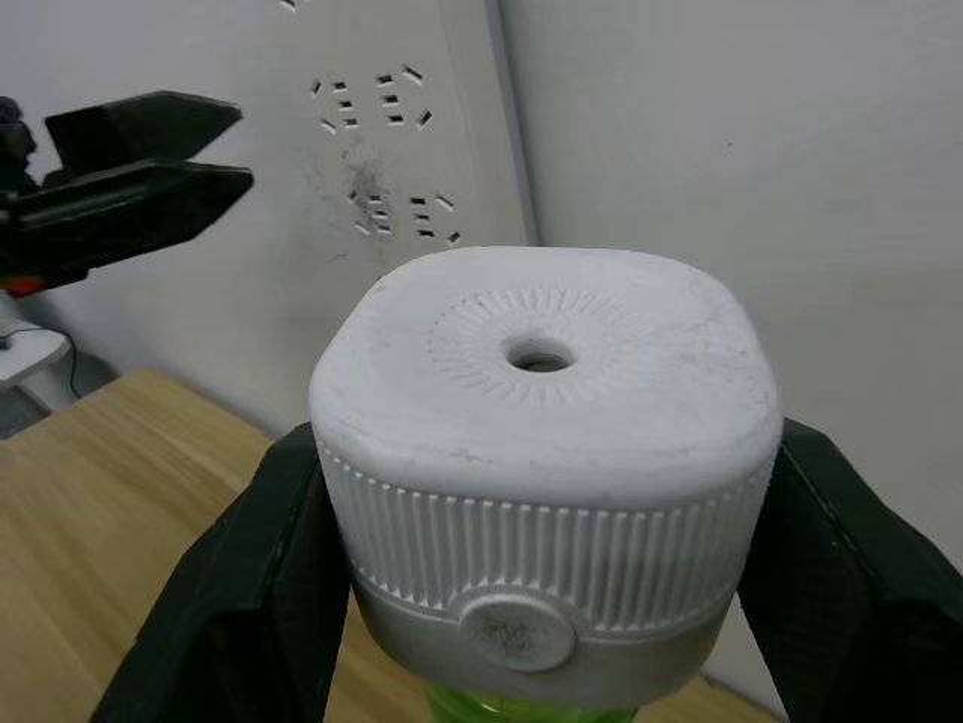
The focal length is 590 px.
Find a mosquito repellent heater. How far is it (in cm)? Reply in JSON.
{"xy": [545, 452], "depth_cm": 5.8}
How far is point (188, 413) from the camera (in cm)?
58.9
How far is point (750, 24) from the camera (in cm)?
14.8
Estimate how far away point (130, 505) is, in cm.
49.5
